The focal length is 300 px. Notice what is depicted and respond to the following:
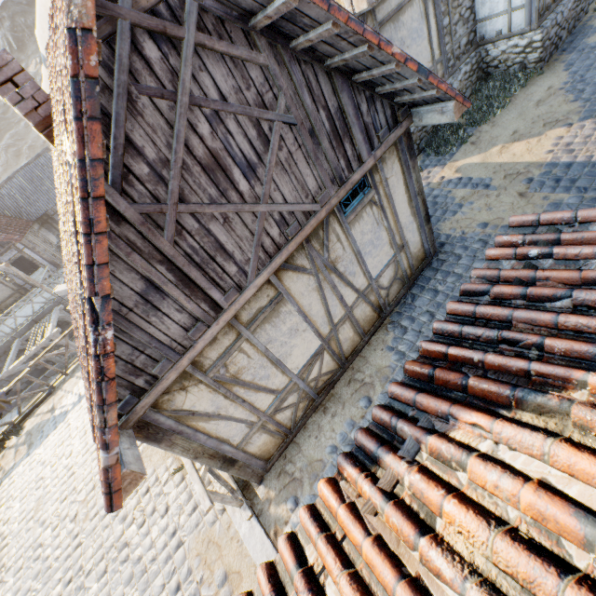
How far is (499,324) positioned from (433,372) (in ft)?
1.65

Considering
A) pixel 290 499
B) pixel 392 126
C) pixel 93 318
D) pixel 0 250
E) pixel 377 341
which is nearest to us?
pixel 93 318

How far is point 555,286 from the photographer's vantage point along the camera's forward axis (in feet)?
5.93

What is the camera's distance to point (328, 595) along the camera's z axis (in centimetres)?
143

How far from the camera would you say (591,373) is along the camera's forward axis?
1307 millimetres

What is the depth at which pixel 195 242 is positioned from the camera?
9.80ft

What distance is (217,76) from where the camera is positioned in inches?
104

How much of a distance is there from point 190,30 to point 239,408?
4.30 metres

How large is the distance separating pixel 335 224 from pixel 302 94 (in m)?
1.75

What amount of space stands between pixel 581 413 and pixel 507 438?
303 millimetres

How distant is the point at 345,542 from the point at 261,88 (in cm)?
363

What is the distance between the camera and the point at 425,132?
905 cm

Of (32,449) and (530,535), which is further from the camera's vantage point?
(32,449)

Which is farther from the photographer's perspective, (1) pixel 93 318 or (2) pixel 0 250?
(2) pixel 0 250

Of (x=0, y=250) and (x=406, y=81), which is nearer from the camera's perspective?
(x=406, y=81)

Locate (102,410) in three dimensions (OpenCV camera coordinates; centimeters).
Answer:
(-152, 87, 232)

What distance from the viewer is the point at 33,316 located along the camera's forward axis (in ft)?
59.0

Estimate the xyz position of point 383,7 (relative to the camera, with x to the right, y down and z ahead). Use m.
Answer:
(2.00, -6.82, 7.00)

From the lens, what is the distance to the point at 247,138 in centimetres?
298

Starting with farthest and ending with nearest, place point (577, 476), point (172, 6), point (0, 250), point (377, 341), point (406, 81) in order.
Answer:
point (0, 250) > point (377, 341) > point (406, 81) > point (172, 6) > point (577, 476)

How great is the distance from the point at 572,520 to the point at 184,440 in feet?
13.0

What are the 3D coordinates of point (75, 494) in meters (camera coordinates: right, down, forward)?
(-5.36, 4.73, 7.19)

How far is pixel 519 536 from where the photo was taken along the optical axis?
115cm
